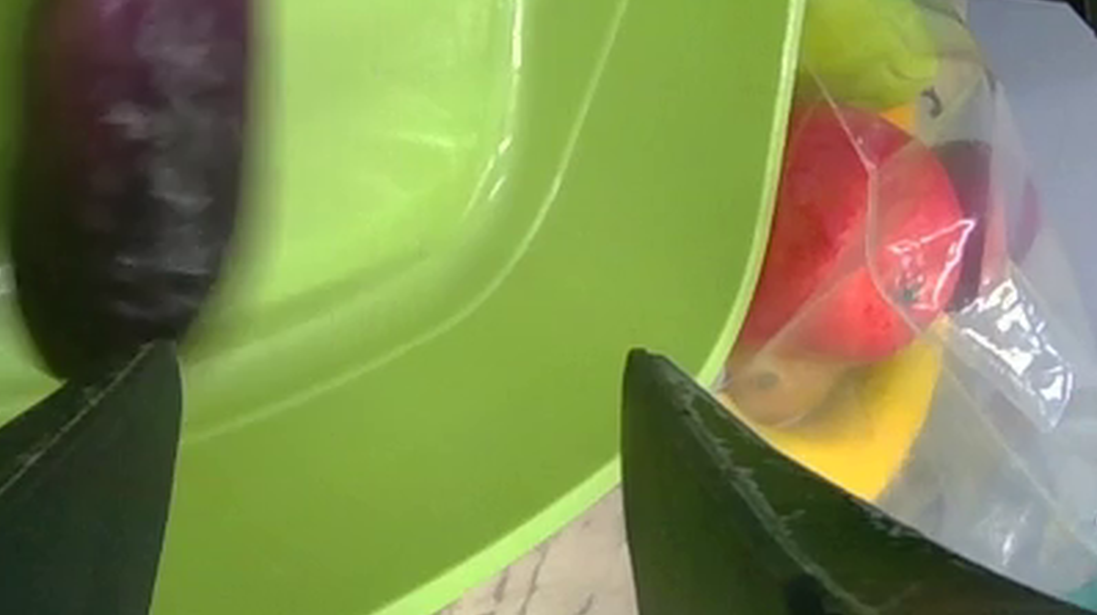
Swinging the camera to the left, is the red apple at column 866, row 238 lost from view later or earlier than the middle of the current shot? Earlier
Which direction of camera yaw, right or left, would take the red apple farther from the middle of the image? Left
